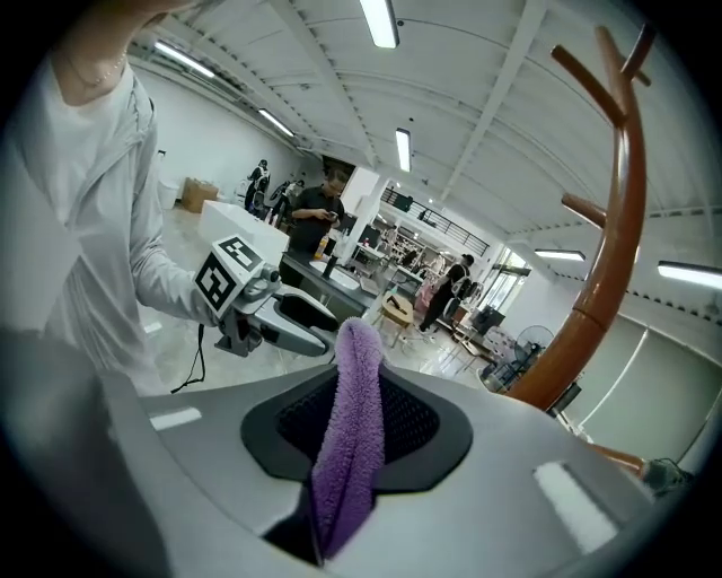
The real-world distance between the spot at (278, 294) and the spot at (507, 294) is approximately 639.2 centimeters.
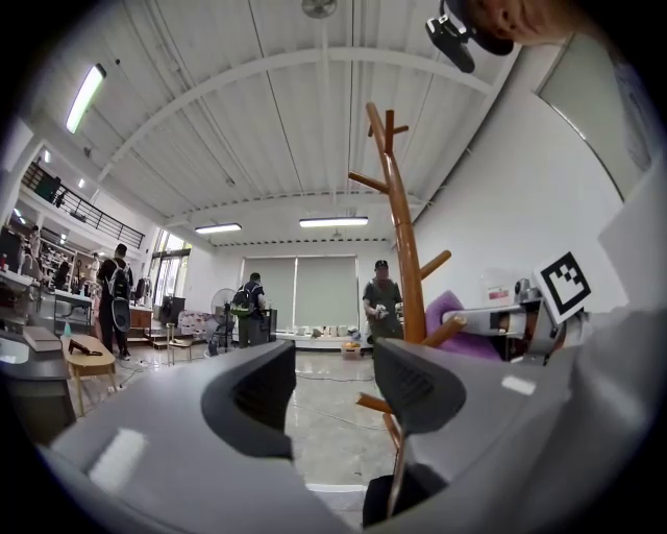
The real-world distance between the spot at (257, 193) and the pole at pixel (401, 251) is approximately 272.1 centimeters.
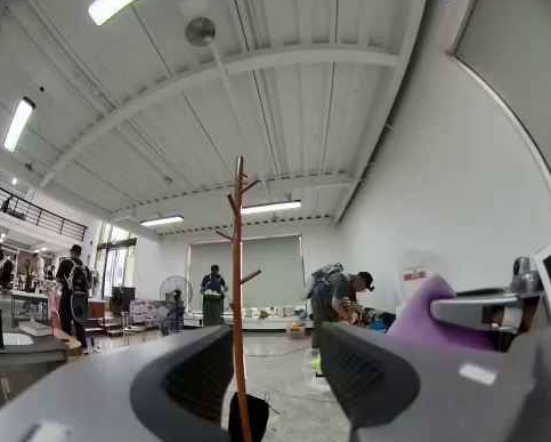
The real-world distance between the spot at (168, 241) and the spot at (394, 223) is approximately 551.7 centimeters.
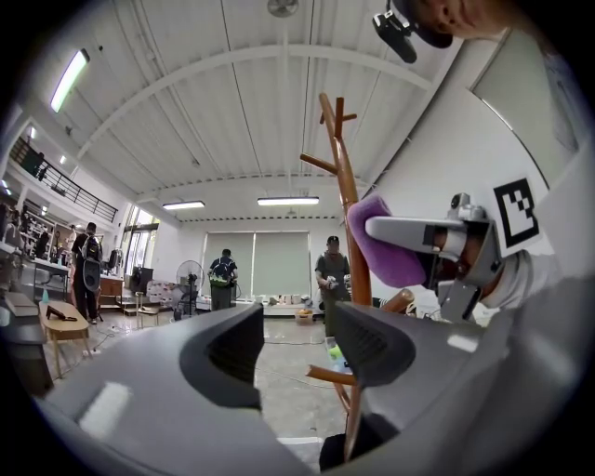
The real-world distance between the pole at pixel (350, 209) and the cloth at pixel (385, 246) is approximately 6.6 centimeters.
